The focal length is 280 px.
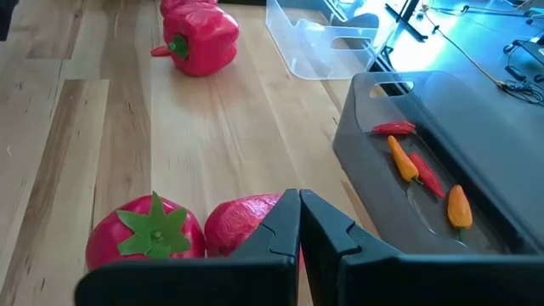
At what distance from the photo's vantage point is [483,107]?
0.274 meters

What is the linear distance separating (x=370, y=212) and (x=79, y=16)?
459 millimetres

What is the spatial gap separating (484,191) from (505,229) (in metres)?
0.039

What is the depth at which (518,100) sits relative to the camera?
2274mm

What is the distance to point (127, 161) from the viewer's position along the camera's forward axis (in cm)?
25.1

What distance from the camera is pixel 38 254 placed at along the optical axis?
0.625ft

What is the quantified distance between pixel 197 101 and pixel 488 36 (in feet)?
12.841

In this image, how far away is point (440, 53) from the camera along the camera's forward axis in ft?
8.568

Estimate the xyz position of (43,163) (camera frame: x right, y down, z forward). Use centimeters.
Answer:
(-20.0, 0.7, 23.4)

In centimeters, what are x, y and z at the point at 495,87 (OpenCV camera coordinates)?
(185.9, -57.5, 235.0)

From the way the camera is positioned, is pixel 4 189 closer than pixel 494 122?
Yes

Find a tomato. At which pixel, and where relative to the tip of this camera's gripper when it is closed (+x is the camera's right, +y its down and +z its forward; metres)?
[149,234], offset (-0.082, 0.025, 0.043)

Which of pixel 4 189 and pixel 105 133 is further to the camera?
pixel 105 133

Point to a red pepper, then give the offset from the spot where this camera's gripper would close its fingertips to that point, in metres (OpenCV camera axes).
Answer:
[242,223], offset (-0.032, 0.023, 0.059)

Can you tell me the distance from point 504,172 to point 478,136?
42 millimetres

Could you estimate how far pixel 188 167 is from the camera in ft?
0.852

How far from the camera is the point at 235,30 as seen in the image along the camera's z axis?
332mm

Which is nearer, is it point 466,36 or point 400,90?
point 400,90

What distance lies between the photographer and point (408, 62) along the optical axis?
239.2cm
